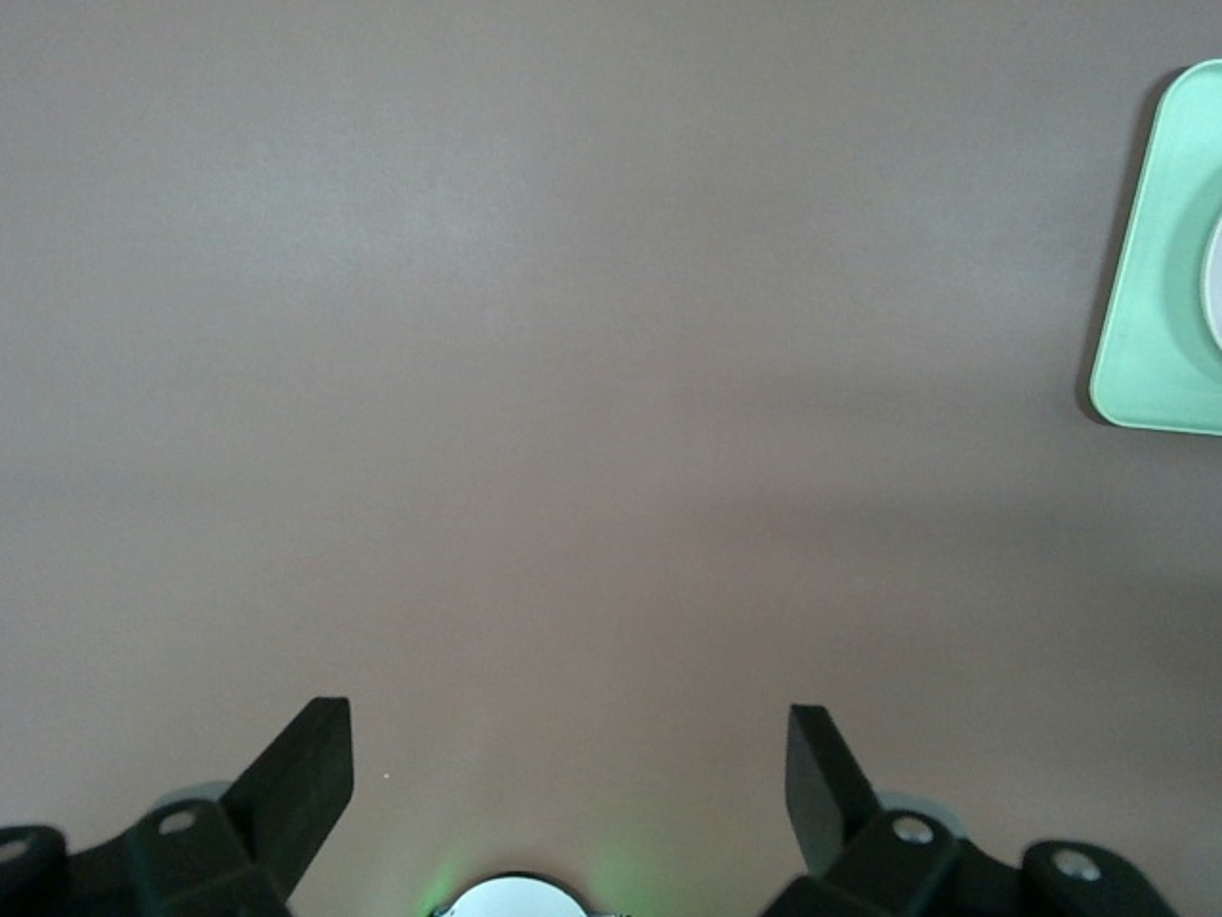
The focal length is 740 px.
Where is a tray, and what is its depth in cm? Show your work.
Position in the image: (1156, 381)
Edge pixels: (1156, 115), (1156, 428)
Span in pixels = 428 - 115 = 313 px
True span: about 23.5 cm
Distance = focal length * true span / span in pixels = 740 * 23.5 / 313 = 55.6 cm
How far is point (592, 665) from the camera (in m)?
0.64
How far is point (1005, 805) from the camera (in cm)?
65.7
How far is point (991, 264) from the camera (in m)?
0.57
